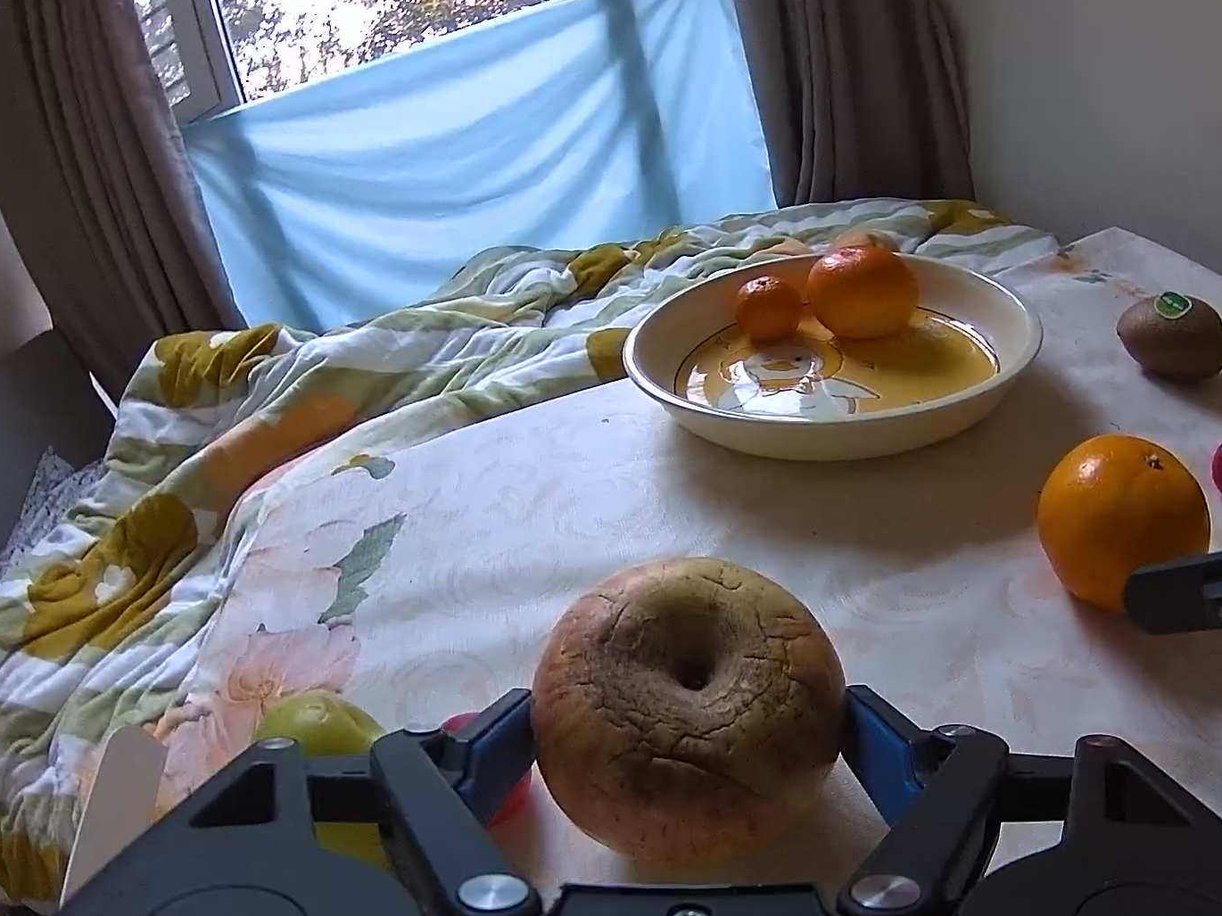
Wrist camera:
Input: To pick up the wrinkled brown apple at pixel column 690, row 701, how wide is it across?
Output: 62 mm
Input: the depth at the kiwi?
Output: 241 mm
Input: How far is it from the cream plate at pixel column 993, row 315 over to the large orange at pixel column 1122, row 504?
Output: 175 mm
Input: I'd like the distance from the camera to the wrinkled brown apple at pixel column 690, row 701.
Output: 122 mm
